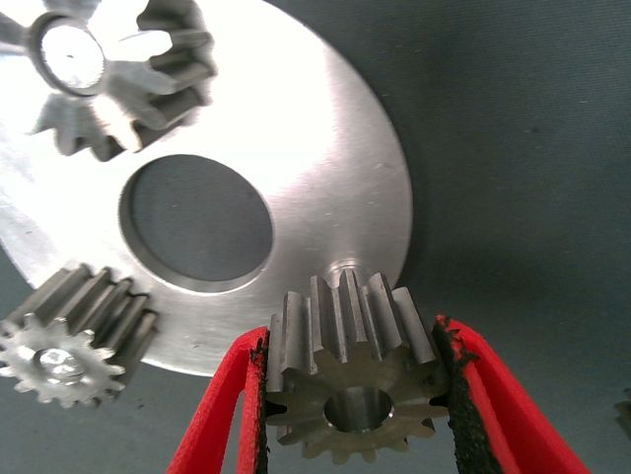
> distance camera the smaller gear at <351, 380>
8.1cm
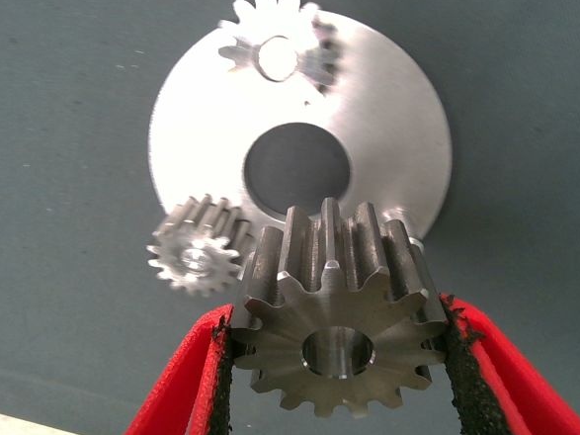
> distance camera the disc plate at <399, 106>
15.7cm
